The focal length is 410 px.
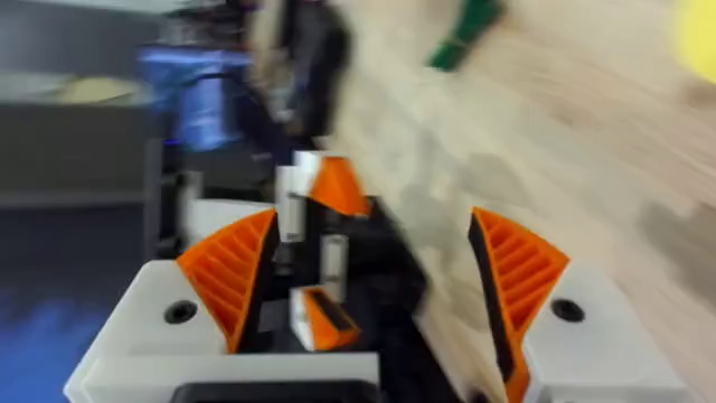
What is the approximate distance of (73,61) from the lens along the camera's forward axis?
3090 millimetres

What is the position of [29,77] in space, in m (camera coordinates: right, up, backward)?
(-2.461, 0.871, -3.016)

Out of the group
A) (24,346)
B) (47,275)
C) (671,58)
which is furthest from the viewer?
(47,275)

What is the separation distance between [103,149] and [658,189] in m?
3.83

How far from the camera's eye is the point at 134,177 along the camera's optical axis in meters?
3.53

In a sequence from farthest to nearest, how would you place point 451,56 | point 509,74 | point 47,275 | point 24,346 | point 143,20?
point 143,20 > point 47,275 > point 24,346 > point 451,56 > point 509,74

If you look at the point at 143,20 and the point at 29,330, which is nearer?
the point at 29,330

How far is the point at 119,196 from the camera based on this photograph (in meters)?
3.55

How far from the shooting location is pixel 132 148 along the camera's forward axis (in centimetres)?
340.9

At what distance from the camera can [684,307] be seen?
9.63 inches

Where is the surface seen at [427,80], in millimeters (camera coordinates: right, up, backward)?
(80, 143, -507)

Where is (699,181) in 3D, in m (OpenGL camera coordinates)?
(0.194, 0.008, -0.235)

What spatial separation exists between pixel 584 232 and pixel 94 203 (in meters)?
4.01

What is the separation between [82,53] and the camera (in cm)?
309.7

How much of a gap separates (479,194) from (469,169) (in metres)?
0.03

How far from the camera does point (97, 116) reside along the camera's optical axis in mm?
3174

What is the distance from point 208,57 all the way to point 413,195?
50.65 inches

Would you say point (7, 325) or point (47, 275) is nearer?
point (7, 325)

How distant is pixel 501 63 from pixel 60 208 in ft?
13.00

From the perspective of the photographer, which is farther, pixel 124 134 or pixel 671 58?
pixel 124 134

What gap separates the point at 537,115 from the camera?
0.35 meters

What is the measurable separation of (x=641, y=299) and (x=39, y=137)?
12.687 feet

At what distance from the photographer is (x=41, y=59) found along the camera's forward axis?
9.872ft
